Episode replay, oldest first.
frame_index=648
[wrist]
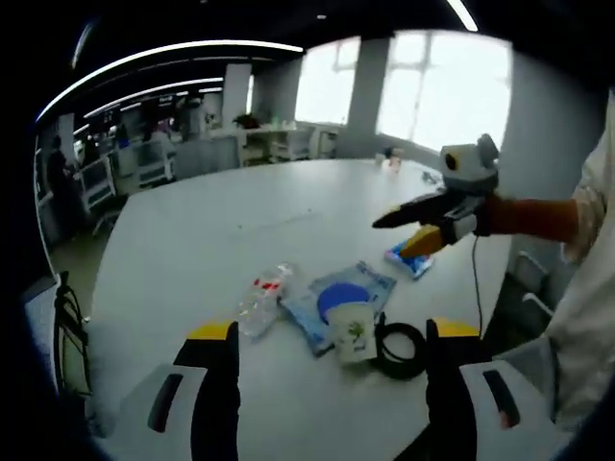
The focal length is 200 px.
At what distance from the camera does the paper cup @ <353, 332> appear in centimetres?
25.0cm

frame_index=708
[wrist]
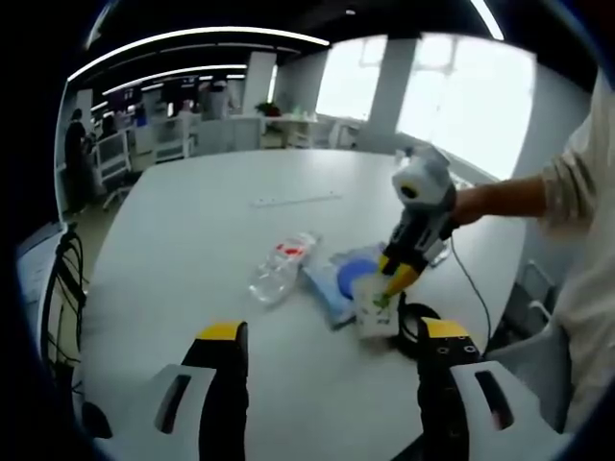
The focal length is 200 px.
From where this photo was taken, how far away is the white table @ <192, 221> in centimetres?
41.1cm

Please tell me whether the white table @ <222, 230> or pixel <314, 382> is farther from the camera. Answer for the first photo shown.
the white table @ <222, 230>

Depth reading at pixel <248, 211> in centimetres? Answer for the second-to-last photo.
60.6cm

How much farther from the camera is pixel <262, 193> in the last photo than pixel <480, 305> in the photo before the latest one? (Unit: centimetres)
19.6cm

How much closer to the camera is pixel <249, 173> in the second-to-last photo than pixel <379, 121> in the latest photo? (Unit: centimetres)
184.8cm

